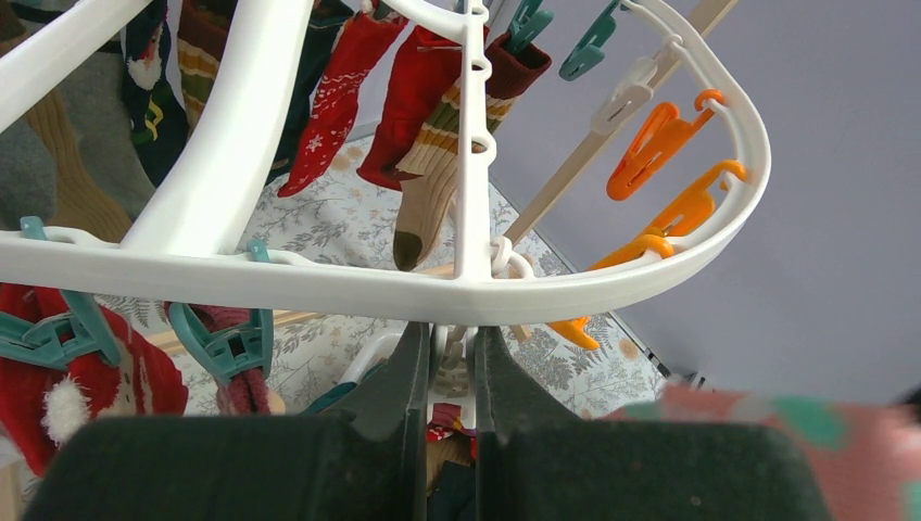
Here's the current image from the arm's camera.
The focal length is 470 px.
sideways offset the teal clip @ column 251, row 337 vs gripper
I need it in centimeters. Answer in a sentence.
The horizontal offset in the image from the tool tip to the teal clip @ column 251, row 337 is 5.9 cm left.
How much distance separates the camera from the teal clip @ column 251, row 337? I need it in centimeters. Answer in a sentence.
The photo places the teal clip @ column 251, row 337 at a depth of 13.4 cm.
